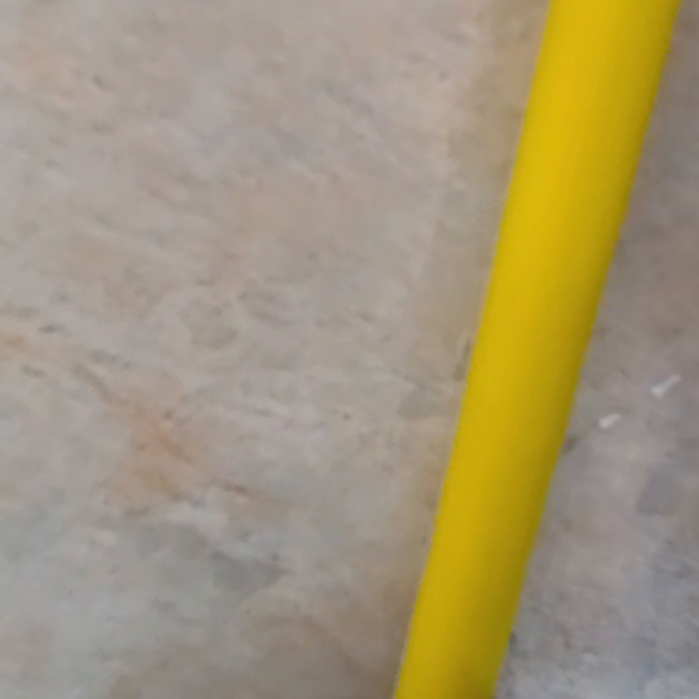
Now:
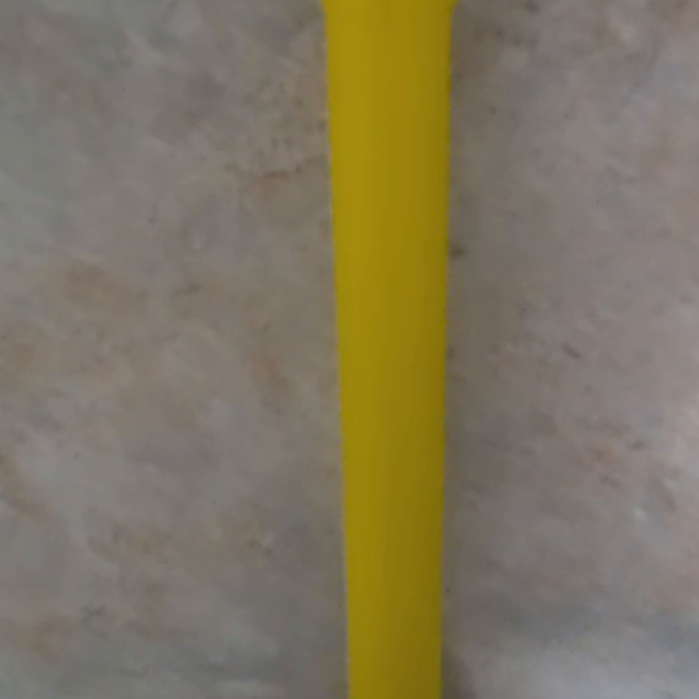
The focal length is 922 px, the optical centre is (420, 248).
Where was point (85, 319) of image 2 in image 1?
out of view
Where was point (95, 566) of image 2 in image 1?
out of view
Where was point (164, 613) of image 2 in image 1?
out of view
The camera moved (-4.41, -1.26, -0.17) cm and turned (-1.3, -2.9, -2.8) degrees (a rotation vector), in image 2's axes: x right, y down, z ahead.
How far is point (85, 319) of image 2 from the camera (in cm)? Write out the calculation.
In image 1: out of view, so can't triangulate
Depth by eye ≈ 7.4 cm
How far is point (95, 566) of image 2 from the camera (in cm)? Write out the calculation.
In image 1: out of view, so can't triangulate
Depth by eye ≈ 8.4 cm
